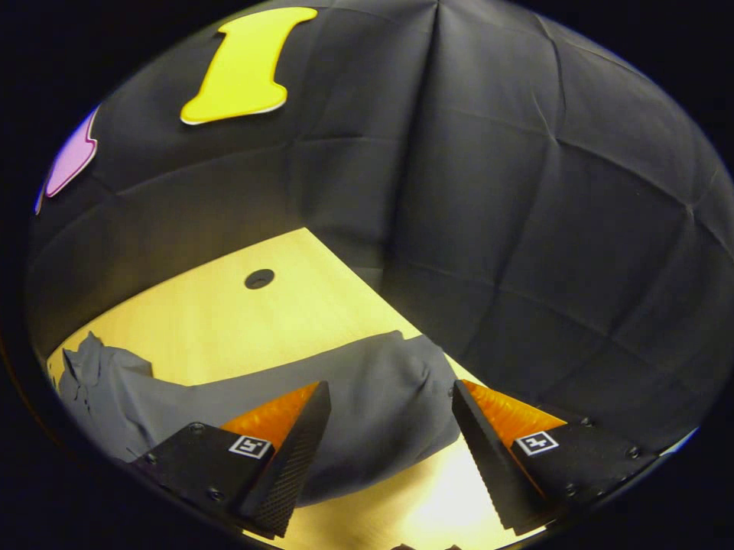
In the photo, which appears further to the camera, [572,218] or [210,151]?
[572,218]

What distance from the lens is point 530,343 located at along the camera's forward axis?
1.584 ft

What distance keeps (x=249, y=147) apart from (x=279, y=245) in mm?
243

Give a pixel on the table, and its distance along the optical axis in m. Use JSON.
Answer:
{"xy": [215, 321], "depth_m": 0.320}

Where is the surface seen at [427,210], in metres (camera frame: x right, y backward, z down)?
(0.138, -0.531, -0.169)

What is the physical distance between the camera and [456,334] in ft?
2.002

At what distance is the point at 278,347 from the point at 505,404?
272mm

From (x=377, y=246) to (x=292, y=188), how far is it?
29.7 centimetres

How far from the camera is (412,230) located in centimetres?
58.1

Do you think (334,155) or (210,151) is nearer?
(210,151)

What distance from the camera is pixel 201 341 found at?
0.940 feet

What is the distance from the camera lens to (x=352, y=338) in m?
0.305

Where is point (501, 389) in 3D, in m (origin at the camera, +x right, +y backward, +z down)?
(0.393, -0.572, 0.385)

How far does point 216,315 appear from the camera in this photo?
0.331 m

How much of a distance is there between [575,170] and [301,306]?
1.905 feet

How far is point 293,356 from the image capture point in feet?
0.920

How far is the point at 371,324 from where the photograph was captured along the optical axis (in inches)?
12.79

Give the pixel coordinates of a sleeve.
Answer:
(383,405)
